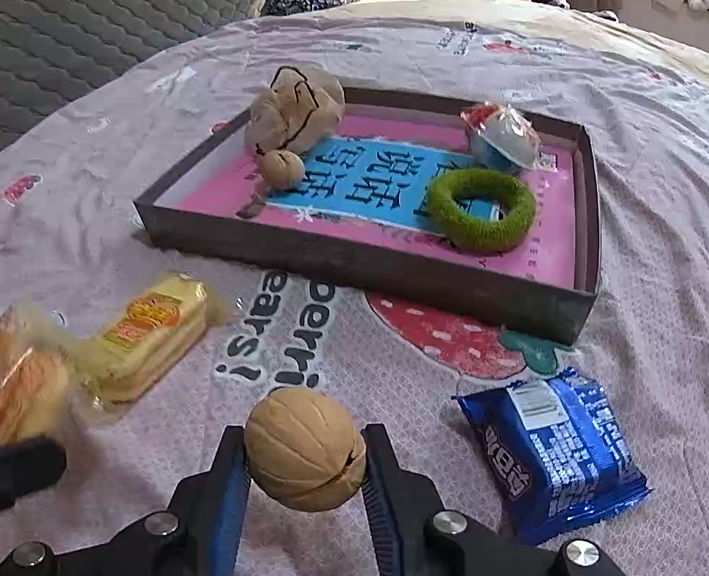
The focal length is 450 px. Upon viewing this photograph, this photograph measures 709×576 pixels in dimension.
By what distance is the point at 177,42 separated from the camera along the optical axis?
33.52 inches

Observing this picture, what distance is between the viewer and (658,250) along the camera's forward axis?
0.862 feet

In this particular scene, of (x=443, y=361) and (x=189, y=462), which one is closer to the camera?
(x=189, y=462)

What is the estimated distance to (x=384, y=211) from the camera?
304 mm

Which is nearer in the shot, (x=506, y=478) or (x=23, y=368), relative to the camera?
(x=23, y=368)

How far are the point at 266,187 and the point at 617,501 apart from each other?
31.0 cm

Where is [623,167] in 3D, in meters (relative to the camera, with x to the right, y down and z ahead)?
(0.246, -0.113, 0.341)

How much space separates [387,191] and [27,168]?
0.436 meters

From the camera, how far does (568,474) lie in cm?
13.6

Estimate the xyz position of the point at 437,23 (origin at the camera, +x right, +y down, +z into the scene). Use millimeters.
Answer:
(169, -503, 731)

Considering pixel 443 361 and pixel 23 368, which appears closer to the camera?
pixel 23 368

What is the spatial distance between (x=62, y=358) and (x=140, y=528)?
8.1cm

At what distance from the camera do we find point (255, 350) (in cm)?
22.2

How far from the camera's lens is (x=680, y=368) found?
19.1 centimetres

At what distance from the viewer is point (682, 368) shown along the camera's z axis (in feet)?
0.623

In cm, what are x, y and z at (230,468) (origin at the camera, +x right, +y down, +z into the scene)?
(-2.8, 4.2, 9.4)

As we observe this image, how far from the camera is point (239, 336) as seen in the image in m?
0.233

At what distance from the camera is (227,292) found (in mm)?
262

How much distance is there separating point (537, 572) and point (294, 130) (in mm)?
348

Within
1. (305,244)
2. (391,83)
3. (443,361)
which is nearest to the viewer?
(443,361)

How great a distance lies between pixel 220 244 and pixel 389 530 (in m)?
0.234

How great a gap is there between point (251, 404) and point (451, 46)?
0.614 meters

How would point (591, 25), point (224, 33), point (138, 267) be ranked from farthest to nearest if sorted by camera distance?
point (591, 25) > point (224, 33) > point (138, 267)
